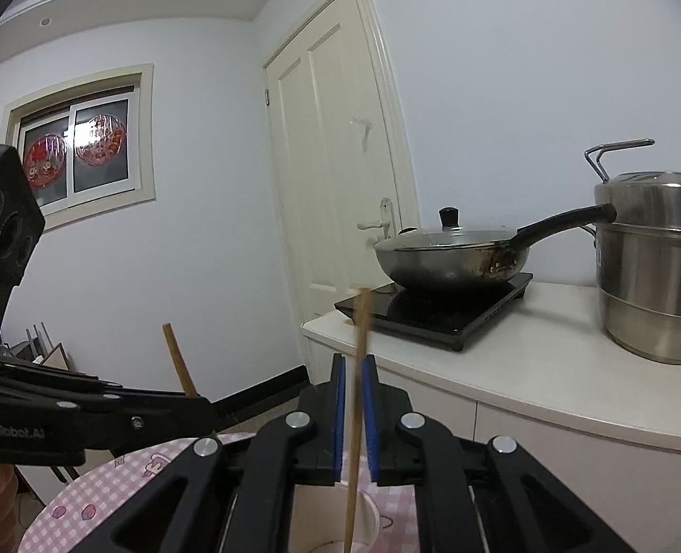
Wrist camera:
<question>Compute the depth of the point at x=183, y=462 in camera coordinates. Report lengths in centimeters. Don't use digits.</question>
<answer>six centimetres</answer>
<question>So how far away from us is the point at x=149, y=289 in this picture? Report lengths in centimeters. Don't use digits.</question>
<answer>one hundred twenty-nine centimetres</answer>
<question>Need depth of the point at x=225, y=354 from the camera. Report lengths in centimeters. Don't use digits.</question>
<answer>one hundred fifty-four centimetres</answer>
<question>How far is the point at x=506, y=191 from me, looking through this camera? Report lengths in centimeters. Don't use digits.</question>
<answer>sixty-five centimetres</answer>
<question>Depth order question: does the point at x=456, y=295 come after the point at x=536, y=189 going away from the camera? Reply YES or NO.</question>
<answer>NO</answer>
